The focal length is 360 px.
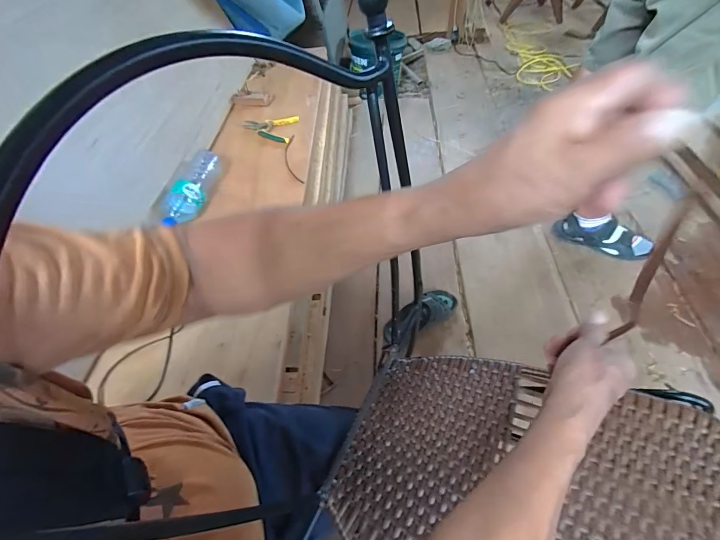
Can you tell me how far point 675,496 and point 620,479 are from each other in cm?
5.0

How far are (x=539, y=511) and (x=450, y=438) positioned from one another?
0.665 feet

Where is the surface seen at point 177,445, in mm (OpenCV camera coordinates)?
(-173, 166, 338)

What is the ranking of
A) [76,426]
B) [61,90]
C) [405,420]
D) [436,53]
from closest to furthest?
[61,90], [76,426], [405,420], [436,53]

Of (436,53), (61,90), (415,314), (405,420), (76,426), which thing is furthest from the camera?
(436,53)

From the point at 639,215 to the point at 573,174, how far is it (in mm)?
1451

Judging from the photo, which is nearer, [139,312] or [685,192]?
[139,312]

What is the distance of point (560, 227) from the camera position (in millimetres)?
1227

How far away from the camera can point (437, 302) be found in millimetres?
1055

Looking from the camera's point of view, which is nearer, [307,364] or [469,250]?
[307,364]

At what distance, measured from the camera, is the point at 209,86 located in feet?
4.12

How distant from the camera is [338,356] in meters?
1.09

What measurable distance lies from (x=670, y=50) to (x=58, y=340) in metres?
1.16

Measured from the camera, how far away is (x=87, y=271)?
224 mm

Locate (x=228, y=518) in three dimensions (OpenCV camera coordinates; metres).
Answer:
(-0.092, 0.174, 0.249)

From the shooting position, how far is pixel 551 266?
43.68 inches

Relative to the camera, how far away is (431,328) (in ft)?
3.30

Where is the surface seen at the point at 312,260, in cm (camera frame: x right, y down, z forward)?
(-3.4, -0.7, 25.4)

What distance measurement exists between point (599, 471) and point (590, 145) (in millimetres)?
389

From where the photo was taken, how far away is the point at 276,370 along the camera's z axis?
2.255ft

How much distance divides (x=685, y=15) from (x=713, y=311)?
77.1cm

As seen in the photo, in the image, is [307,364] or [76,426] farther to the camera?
[307,364]

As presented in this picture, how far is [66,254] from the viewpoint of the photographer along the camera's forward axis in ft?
0.72
